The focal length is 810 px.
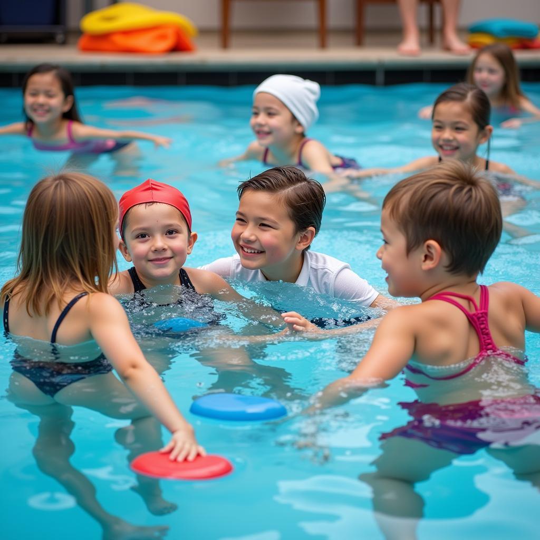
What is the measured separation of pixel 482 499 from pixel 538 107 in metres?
7.48

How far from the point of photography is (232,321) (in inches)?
151

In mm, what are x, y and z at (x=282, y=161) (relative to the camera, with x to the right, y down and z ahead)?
(99, -869, 6445)

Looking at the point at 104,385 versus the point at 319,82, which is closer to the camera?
the point at 104,385

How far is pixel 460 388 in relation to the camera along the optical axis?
2801 millimetres

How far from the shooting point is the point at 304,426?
276 cm

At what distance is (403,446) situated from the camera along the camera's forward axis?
8.55 feet

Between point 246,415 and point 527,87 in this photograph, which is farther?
point 527,87

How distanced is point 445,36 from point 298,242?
765 cm

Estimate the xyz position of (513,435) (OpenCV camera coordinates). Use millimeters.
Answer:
(795, 542, 2639)

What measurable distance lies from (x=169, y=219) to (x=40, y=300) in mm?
860

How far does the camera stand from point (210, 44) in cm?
1147

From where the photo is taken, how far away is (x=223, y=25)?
1077 centimetres

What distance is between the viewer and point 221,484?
8.50ft

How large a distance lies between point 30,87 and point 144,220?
12.1 feet

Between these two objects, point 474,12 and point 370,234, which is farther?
point 474,12

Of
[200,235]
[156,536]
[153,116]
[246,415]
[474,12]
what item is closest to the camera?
[156,536]

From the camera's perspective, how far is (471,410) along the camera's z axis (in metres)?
2.72

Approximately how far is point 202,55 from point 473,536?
338 inches

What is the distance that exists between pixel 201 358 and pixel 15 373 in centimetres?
77

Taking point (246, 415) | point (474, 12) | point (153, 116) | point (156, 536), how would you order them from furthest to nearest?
point (474, 12) > point (153, 116) > point (246, 415) > point (156, 536)

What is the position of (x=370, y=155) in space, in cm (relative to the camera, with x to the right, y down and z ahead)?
(94, -107, 754)

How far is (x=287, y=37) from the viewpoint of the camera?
12.4 meters
